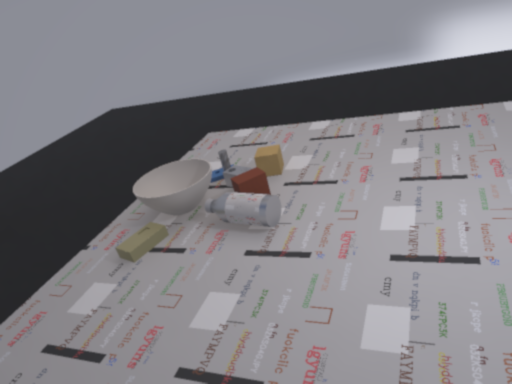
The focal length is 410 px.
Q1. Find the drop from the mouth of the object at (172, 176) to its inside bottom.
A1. approx. 74 millimetres

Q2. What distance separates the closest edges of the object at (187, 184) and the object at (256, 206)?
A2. approx. 29 millimetres

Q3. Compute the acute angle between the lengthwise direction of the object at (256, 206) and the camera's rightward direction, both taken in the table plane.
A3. approx. 29°

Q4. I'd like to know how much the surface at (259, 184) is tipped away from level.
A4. approx. 90°

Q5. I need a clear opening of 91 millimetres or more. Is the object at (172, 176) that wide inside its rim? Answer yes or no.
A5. yes

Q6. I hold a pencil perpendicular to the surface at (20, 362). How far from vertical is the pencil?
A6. approx. 0°

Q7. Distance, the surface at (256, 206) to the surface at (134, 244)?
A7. approx. 257 millimetres

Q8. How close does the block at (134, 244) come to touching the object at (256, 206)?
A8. approx. 89 millimetres

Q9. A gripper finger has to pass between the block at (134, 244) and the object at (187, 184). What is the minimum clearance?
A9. approx. 29 millimetres

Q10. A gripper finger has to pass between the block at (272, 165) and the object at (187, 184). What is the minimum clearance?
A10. approx. 107 millimetres

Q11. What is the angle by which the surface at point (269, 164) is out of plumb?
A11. approx. 0°

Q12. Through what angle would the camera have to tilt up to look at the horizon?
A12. approx. 27°

